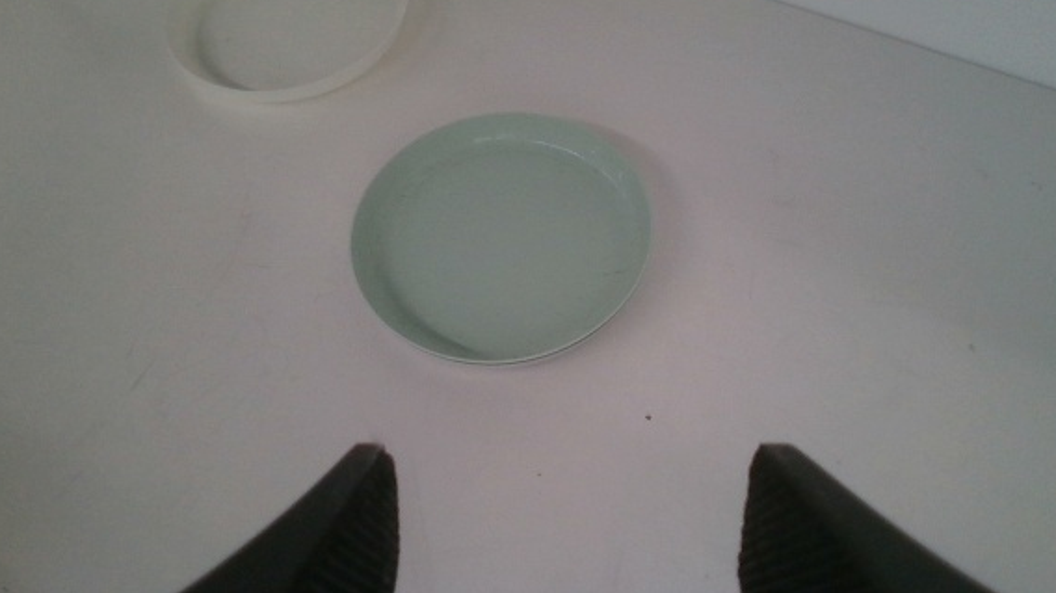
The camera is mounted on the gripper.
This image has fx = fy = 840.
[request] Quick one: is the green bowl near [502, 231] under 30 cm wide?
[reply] yep
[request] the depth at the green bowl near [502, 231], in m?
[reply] 0.532 m
